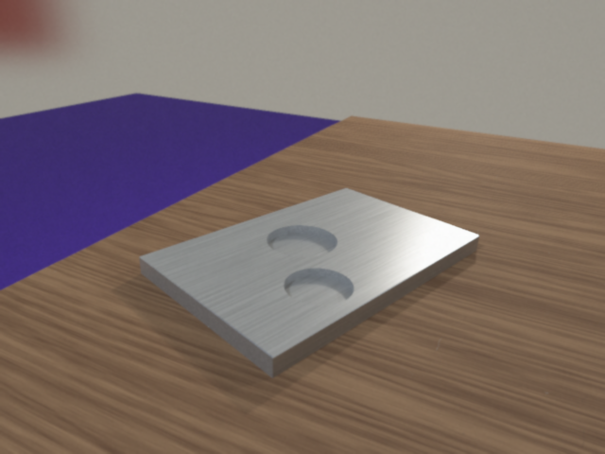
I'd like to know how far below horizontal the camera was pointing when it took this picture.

25 deg.

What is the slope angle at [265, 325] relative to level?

0 deg.

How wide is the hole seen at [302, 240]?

2 inches.

